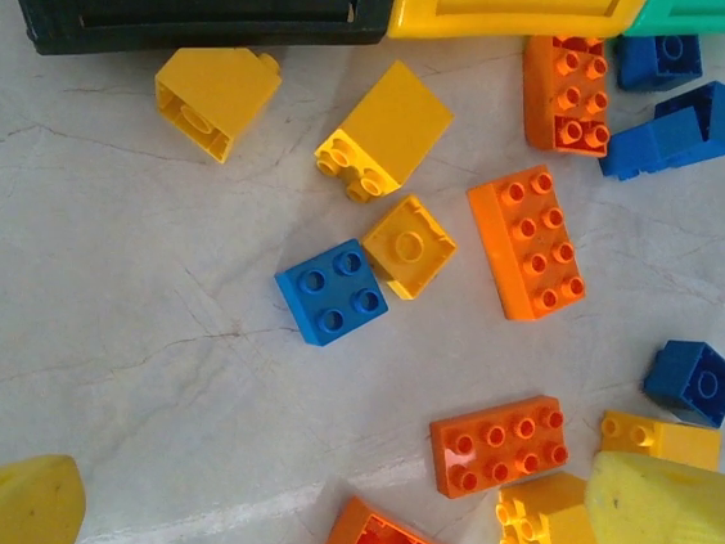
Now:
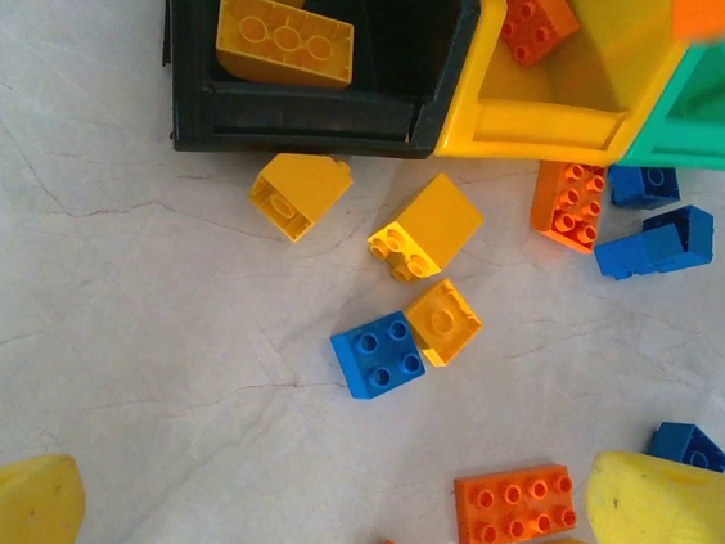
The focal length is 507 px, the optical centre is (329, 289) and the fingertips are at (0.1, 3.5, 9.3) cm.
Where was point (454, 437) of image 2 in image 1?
[428, 378]
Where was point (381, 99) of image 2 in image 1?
out of view
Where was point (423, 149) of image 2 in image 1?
[372, 31]
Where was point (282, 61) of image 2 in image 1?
out of view
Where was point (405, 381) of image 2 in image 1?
[363, 322]
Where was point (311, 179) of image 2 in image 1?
[226, 82]
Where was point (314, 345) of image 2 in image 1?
[256, 286]
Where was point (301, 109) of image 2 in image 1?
out of view
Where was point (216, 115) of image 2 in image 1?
out of view
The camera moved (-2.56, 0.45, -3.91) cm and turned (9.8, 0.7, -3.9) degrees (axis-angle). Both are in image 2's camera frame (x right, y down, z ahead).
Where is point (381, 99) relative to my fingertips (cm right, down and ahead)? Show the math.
Same point in image 1: out of view, so can't triangulate
Estimated depth ≈ 21.9 cm
Right of the camera = (x − centre x) × depth ÷ focal length = (381 − 329) × 21.9 ÷ 507 = 2.2 cm
Down from the camera = (y − centre y) × depth ÷ focal length = (99 − 289) × 21.9 ÷ 507 = -8.2 cm
Offset = (right, down, depth) − fingertips = (2.2, -8.2, 21.9) − (0.1, 3.5, 9.3) = (2.1, -11.7, 12.6) cm
Between the fingers? no
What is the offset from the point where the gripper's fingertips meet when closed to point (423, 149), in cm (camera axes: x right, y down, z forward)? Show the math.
Same point in image 1: (372, 31)
Lens distortion: small
Corrected for the turn = (372, 31) rotated by (-9.8, -0.7, 3.9) degrees = (377, 135)
Disparity in x = 377 − 423 = -46 px
Pixels from centre = 377 − 329 = 48 px
Depth = (focal length × move right − pixels from centre × move ahead) ÷ disparity = (507 × (-2.56) − 48 × (-3.91)) ÷ (-46) = (-1297.92 − (-187.68)) ÷ (-46) = -1110.24 ÷ (-46) = 24.1 cm
Right of the camera = (x − centre x) × depth ÷ focal length = (423 − 329) × 24.1 ÷ 507 = 4.5 cm
Down from the camera = (y − centre y) × depth ÷ focal length = (149 − 289) × 24.1 ÷ 507 = -6.7 cm
Offset = (right, down, depth) − fingertips = (4.5, -6.7, 24.1) − (0.1, 3.5, 9.3) = (4.4, -10.2, 14.8) cm
Between the fingers? no
